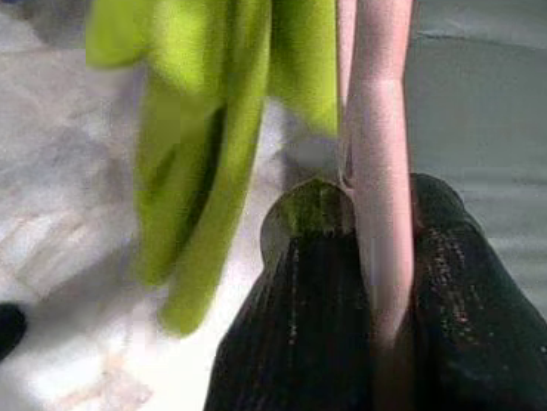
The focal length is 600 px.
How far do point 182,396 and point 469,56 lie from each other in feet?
1.737

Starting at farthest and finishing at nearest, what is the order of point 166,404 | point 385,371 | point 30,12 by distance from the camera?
point 30,12
point 166,404
point 385,371

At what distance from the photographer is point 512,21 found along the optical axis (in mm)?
578

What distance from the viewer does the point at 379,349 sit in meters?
0.065

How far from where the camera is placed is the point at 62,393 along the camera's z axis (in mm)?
762

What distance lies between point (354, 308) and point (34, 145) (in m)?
0.930

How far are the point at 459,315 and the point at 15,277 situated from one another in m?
0.848

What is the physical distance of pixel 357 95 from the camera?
69 mm

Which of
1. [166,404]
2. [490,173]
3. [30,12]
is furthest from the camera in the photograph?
[30,12]

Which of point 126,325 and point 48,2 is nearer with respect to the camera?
point 126,325

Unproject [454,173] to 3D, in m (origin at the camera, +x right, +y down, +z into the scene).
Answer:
(0.149, -0.026, 0.485)

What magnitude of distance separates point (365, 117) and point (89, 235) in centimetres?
83.4

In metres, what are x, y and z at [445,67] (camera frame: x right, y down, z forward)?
(0.159, -0.128, 0.537)

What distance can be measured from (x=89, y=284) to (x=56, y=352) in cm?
9.2

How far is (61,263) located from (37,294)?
0.159ft

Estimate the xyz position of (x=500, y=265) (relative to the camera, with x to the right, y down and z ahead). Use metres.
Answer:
(0.025, 0.007, 0.066)

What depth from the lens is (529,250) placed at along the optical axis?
460 millimetres

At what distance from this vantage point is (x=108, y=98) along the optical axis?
96.1 centimetres

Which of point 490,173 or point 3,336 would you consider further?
point 3,336

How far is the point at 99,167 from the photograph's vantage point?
0.904 m

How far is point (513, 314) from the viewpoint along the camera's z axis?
0.060m

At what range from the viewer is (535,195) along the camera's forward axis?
0.483m
